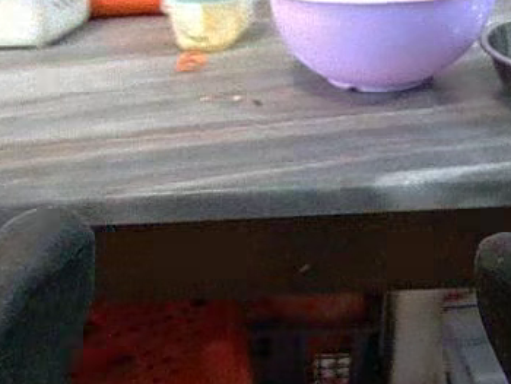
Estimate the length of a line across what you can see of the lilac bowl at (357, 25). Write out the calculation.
True span ≈ 12.0 cm
Edge pixels: (275, 25), (483, 25)
Span in the image = 483 − 275 = 208 px
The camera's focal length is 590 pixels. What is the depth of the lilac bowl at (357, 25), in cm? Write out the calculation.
Depth = focal length × true span / span in the image = 590 × 12.0 / 208 = 34.0 cm
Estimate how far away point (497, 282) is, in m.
0.094
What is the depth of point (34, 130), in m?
0.357
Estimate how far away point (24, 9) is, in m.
0.505
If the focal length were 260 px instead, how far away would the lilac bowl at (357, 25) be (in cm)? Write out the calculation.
Depth = focal length × true span / span in the image = 260 × 12.0 / 208 = 15.0 cm
